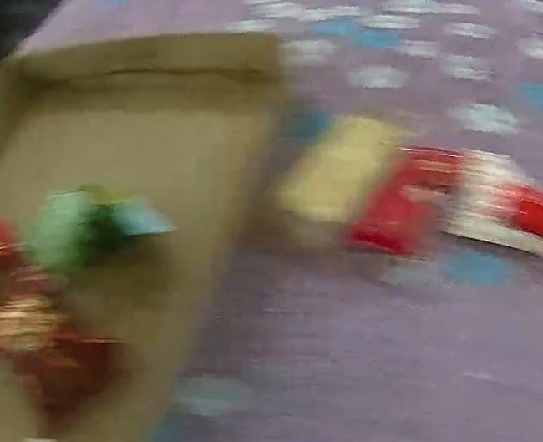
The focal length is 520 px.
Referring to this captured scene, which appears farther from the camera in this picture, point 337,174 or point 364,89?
point 364,89

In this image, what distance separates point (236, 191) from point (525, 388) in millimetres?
143

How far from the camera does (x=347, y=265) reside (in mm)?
198

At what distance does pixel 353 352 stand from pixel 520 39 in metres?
0.21

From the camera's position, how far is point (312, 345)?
0.18 m

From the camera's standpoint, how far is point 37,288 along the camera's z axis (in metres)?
0.18

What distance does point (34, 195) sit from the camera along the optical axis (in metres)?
0.26

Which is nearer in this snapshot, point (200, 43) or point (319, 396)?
point (319, 396)

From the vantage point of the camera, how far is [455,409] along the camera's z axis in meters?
0.16

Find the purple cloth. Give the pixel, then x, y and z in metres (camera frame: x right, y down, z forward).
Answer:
[490, 405], at (0.076, 0.058, 0.155)

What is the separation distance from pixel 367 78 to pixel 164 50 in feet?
0.35

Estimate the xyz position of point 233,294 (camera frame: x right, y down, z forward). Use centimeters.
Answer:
(-1.5, 2.9, 20.1)

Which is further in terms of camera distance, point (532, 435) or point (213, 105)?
point (213, 105)

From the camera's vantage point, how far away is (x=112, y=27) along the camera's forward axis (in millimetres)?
354

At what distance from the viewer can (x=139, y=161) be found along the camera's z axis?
10.01 inches

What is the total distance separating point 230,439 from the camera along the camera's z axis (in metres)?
0.17

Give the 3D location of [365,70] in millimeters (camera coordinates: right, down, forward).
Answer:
(51, -81, 264)
